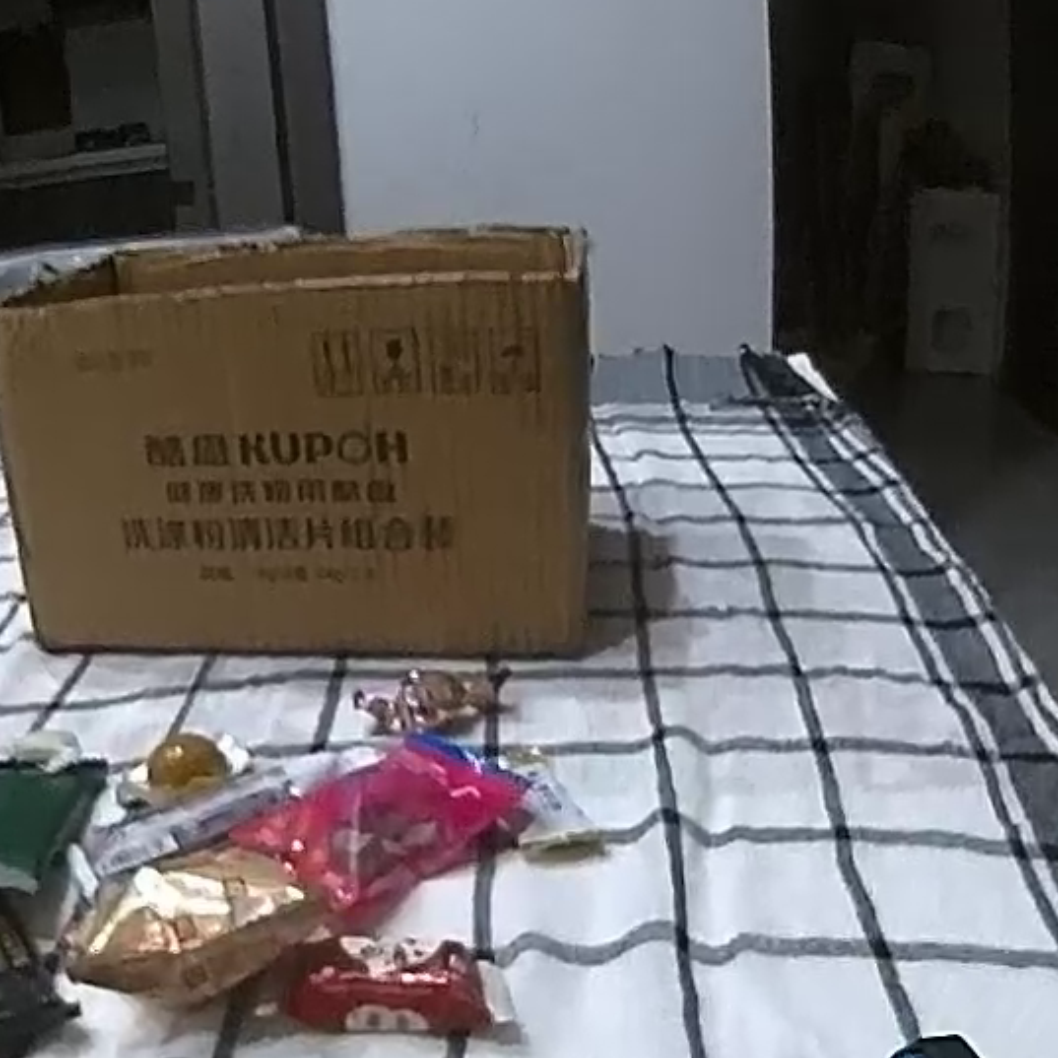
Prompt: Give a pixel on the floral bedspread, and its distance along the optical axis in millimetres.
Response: There isn't a floral bedspread in this view.

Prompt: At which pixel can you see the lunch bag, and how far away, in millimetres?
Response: I can't see the lunch bag here.

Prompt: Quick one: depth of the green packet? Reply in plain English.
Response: 383 mm.

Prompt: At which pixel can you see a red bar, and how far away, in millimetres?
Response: (396, 986), 300 mm

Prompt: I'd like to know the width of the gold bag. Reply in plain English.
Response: It measures about 37 mm.

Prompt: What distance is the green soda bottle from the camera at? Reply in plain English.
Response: This photo doesn't show any green soda bottle.

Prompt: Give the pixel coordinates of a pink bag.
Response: (402, 810)

